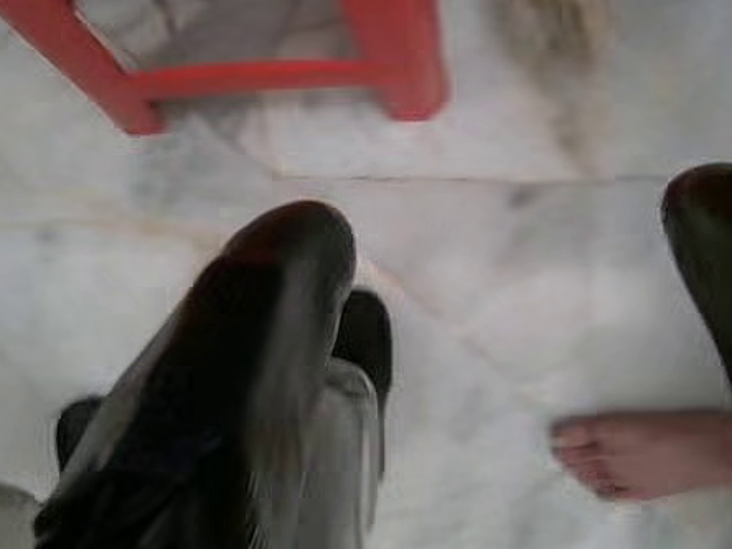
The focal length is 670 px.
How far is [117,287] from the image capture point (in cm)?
68.0

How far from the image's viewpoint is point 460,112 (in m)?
0.657

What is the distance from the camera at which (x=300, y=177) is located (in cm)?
66.6

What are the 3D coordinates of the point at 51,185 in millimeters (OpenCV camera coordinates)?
(-315, -91, 682)

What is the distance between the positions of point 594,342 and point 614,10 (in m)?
0.337

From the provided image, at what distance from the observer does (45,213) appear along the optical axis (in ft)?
2.241

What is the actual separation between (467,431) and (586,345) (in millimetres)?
143

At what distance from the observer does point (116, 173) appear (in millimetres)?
678

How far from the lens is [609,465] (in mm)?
622

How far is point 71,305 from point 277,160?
0.819 ft

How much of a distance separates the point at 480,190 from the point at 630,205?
151mm

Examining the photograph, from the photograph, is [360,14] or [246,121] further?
[246,121]

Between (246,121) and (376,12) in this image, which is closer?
(376,12)

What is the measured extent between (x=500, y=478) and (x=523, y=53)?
0.423 m

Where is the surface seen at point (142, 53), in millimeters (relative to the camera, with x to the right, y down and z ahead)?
(-226, -225, 675)

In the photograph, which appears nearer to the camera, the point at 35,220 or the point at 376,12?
the point at 376,12

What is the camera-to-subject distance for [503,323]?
655 mm

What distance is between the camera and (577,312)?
65.1 cm

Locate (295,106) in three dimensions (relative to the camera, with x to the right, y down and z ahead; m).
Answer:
(-0.070, -0.170, 0.665)

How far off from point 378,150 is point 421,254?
0.112 m

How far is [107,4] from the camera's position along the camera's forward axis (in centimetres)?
67.8
